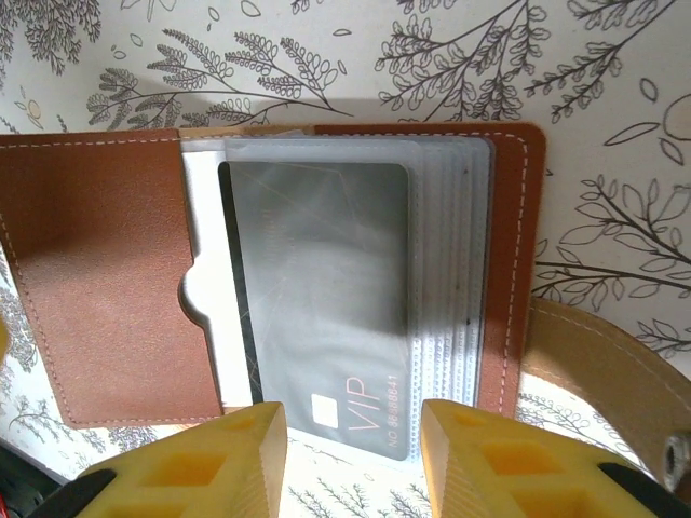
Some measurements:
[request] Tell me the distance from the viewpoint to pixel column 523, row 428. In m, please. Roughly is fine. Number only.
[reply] 0.07
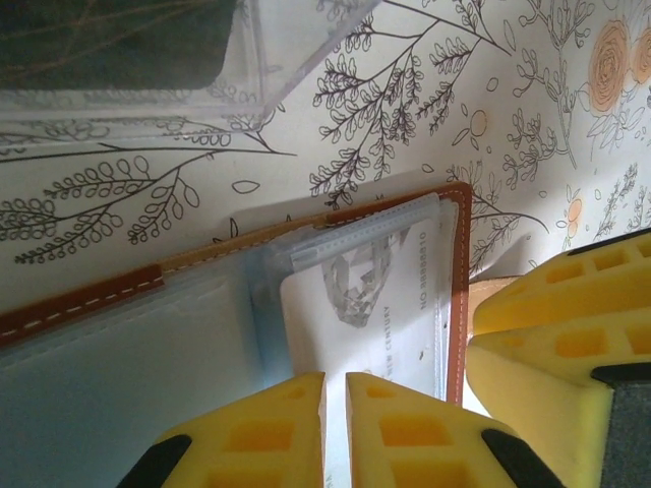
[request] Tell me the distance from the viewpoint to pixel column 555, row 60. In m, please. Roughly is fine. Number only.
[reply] 0.15
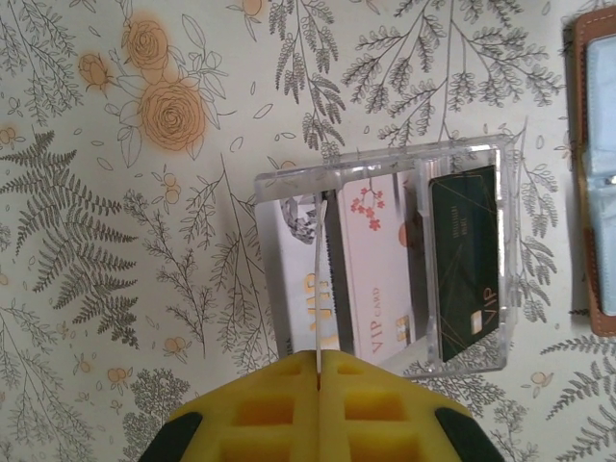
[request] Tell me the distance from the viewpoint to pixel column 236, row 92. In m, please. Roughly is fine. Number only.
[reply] 0.21
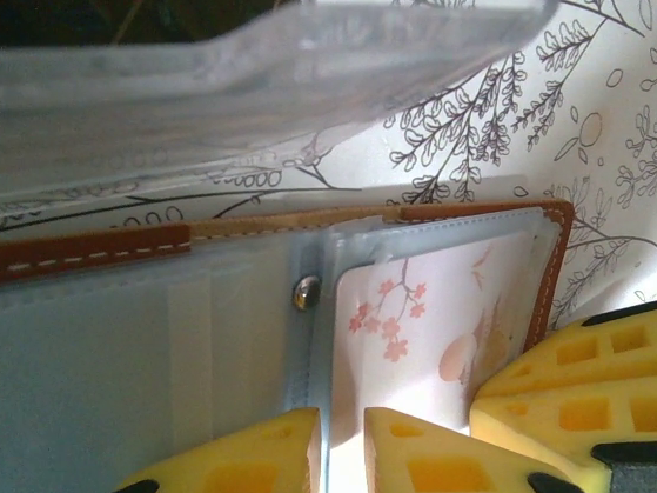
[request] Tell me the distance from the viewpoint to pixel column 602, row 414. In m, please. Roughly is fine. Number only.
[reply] 0.09
